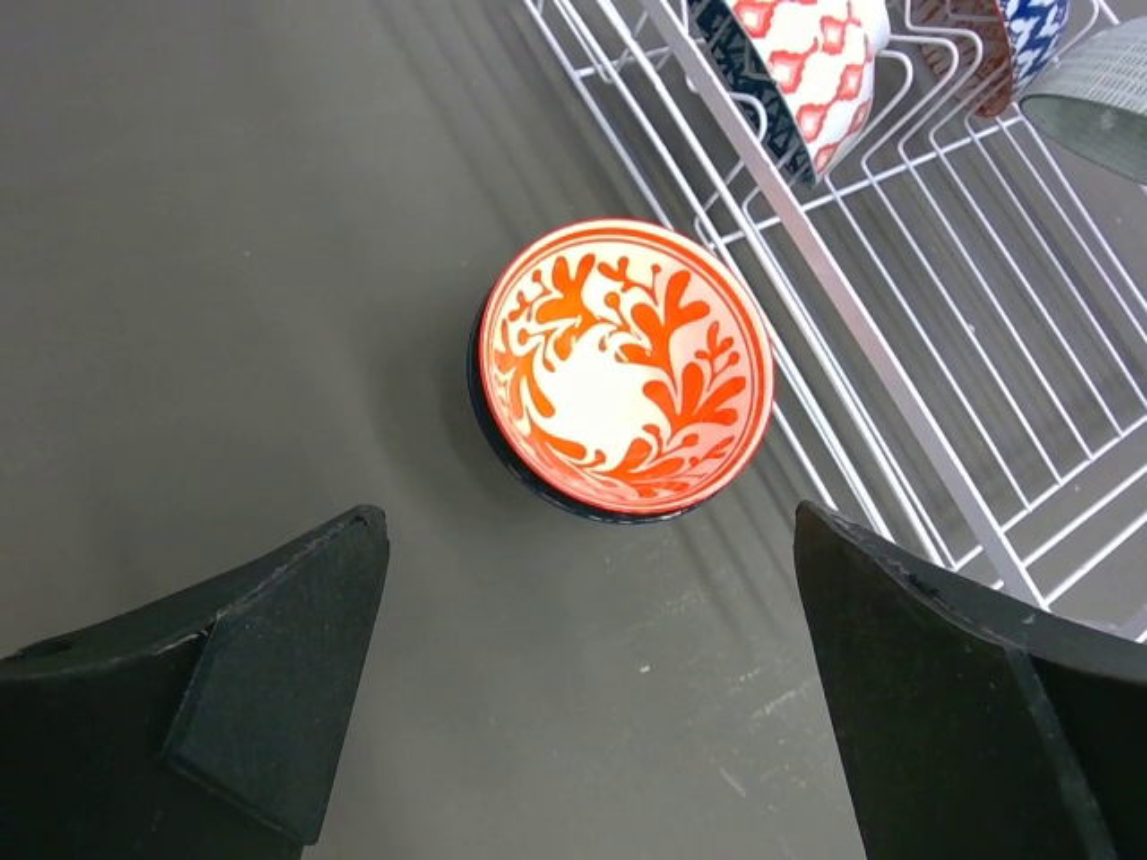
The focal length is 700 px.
Prompt: The orange-red patterned bowl at <628, 353> stays put; if you carried the dish rack at <954, 300> there, would you move it right or left across the image?
Response: Left.

Prompt: I'm curious, is the orange-red patterned bowl at <628, 353> wider than 8.1 centimetres?
Response: Yep.

